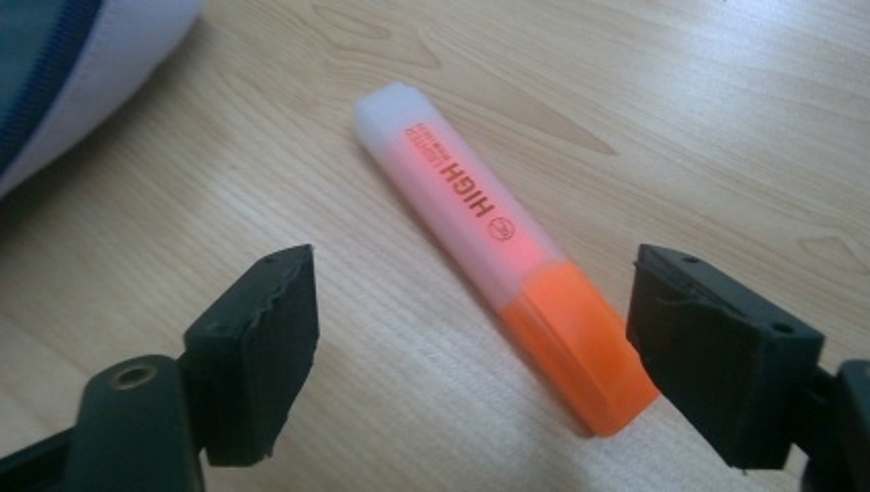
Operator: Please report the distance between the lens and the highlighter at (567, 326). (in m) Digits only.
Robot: 0.111
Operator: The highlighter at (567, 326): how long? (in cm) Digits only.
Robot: 11.8
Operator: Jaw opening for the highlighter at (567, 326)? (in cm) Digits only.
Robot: 2.4
